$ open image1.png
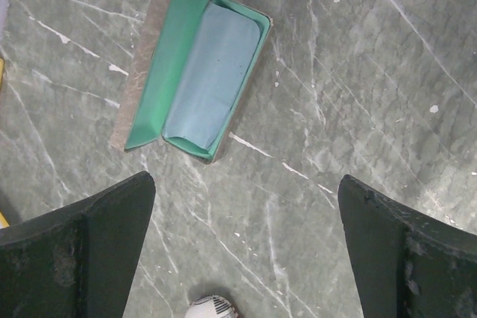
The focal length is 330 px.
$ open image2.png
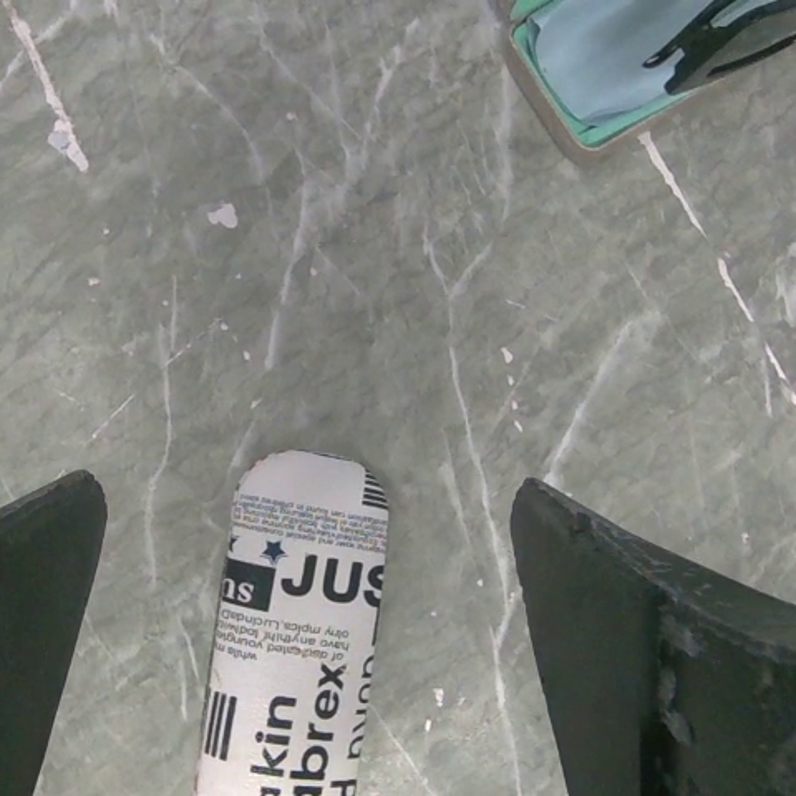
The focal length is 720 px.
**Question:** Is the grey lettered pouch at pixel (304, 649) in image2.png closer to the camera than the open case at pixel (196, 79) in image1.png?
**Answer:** Yes

